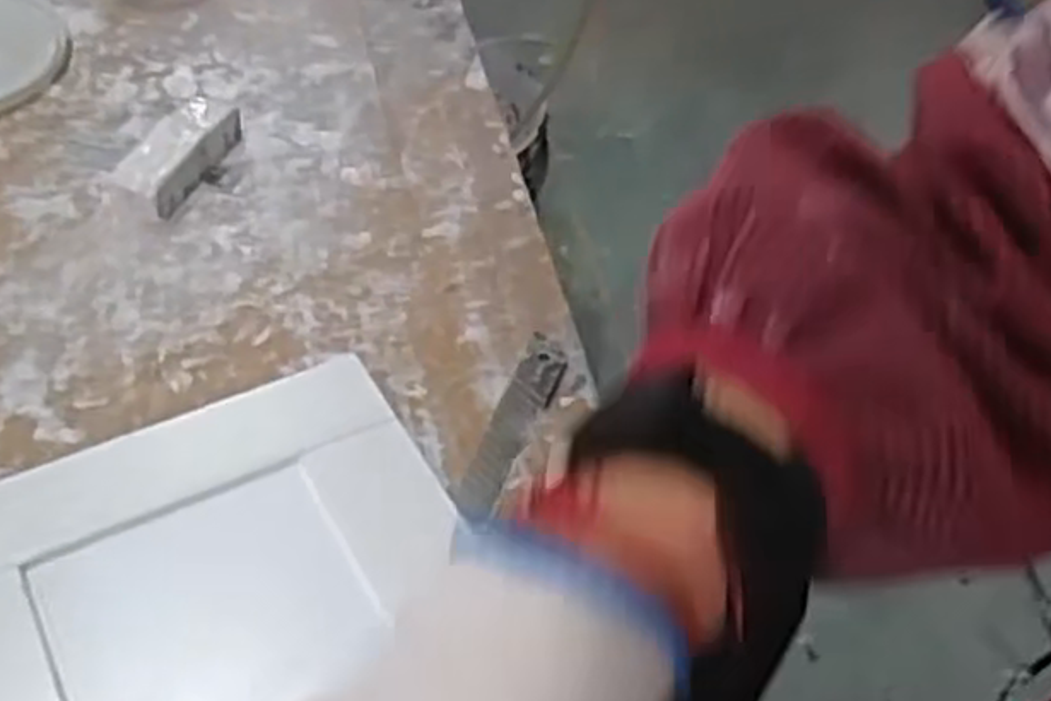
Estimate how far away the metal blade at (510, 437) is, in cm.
44.7
